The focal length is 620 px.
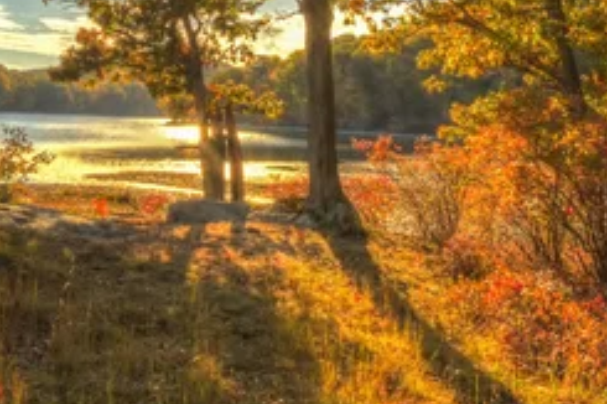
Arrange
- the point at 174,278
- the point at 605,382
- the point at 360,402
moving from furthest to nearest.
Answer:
the point at 174,278, the point at 605,382, the point at 360,402

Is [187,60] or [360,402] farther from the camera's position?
[187,60]

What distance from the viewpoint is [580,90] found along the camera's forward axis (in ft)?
48.0

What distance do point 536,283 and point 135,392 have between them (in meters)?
5.40

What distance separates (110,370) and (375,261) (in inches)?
225

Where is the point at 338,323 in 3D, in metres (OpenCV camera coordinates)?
(0.30, 1.23, 6.63)

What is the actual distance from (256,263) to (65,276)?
2.77 meters

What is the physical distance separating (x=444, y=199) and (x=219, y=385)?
26.7 feet

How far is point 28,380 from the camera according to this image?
4.51 metres

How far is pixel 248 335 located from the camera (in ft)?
20.2

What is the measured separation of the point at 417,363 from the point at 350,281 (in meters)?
2.69

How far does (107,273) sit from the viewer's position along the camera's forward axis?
7409 mm

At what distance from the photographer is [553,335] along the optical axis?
21.9 ft

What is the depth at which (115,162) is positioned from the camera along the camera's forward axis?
45404 mm

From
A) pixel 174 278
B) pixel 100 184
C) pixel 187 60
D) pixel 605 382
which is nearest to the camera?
pixel 605 382

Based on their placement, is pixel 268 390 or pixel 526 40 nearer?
pixel 268 390

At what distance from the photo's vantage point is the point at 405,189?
41.7ft

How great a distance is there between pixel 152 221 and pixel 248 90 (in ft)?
24.2

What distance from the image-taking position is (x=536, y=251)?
31.2 feet

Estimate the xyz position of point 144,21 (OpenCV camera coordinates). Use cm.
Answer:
(-460, -519, 1703)

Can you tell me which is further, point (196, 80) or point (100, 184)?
point (100, 184)

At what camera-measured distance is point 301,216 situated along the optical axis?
40.4ft

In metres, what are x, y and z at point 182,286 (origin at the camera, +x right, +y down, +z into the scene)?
(-1.48, 0.99, 7.30)
